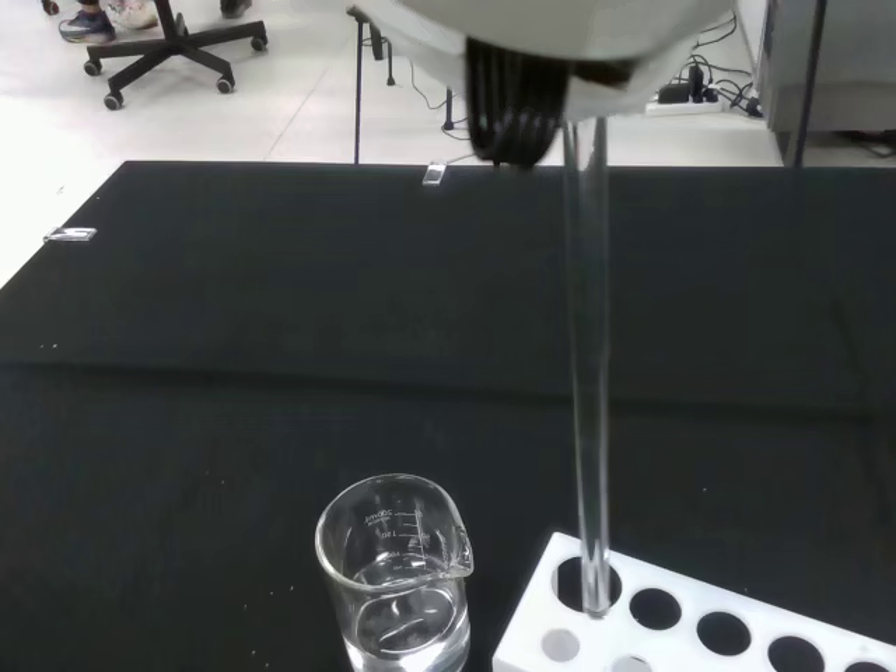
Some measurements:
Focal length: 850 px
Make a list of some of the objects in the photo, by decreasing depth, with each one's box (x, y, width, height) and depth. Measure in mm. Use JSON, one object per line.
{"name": "black office chair", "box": [84, 0, 183, 111], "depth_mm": 2861}
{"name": "white power strip", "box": [645, 101, 79, 15], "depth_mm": 2451}
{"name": "glass beaker", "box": [315, 475, 158, 197], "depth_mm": 450}
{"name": "white power strip", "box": [493, 533, 403, 139], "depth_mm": 357}

